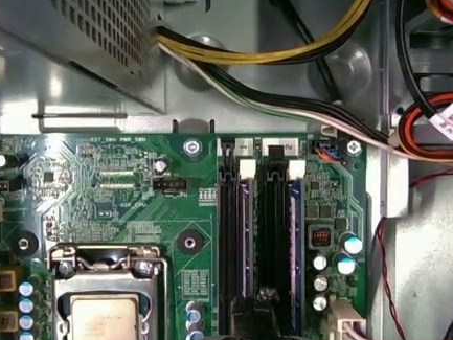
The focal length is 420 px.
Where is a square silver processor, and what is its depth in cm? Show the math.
Pixel: (103, 337)
Endpoints: (70, 331), (138, 331)
Span in pixels = 138 - 70 = 68 px
True span ~ 3.0 cm
Depth = focal length * true span / span in pixels = 420 * 3.0 / 68 = 18.5 cm
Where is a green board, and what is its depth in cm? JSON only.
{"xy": [88, 190], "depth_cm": 18.7}
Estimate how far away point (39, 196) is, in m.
0.186
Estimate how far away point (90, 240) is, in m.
0.187
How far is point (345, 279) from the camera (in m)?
0.184
